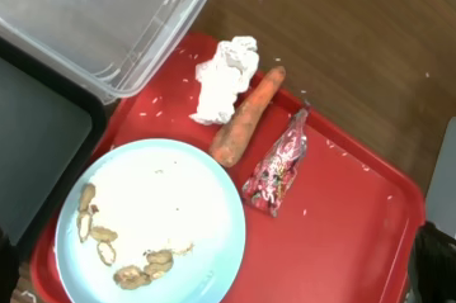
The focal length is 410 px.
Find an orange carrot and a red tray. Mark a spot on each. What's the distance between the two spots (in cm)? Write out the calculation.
Orange carrot: pixel (233, 137), depth ≈ 42.3 cm
Red tray: pixel (320, 279), depth ≈ 47.3 cm
Offset across the image ≈ 19.8 cm
Depth offset = 47.3 - 42.3 = 5.0 cm
Total distance = √(offset across the image² + depth offset²) = √(19.8² + 5.0²) = 20.4 cm
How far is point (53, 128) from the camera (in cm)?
39.2
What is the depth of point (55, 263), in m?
0.371
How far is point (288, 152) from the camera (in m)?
0.471
